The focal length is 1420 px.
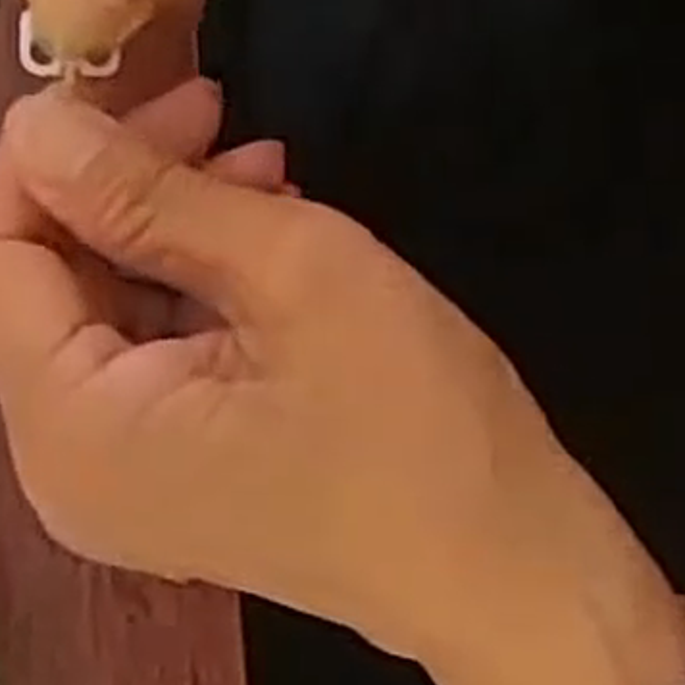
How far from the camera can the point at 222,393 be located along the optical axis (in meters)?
0.227

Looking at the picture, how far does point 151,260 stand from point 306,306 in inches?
1.19

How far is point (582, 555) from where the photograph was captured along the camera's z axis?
0.768 ft

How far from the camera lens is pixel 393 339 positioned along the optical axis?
0.758 feet

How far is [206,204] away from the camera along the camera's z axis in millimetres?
236

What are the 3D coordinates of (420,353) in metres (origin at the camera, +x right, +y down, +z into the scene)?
(0.012, 0.001, 0.232)

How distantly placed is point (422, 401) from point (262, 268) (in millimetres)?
33

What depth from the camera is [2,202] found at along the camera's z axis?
9.55 inches

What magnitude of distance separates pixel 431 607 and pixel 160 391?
5.6 centimetres

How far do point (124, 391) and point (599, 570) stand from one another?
80mm

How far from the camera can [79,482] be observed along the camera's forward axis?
0.232m

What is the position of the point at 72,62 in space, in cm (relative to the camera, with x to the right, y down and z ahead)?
(-4.9, -5.0, 25.0)

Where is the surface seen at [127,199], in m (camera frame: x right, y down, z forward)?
(-0.036, -0.024, 0.237)

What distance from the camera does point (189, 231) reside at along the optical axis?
0.232m

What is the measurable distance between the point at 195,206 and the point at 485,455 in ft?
0.204

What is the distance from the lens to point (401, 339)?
0.760 feet

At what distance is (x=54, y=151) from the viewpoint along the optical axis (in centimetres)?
23.8
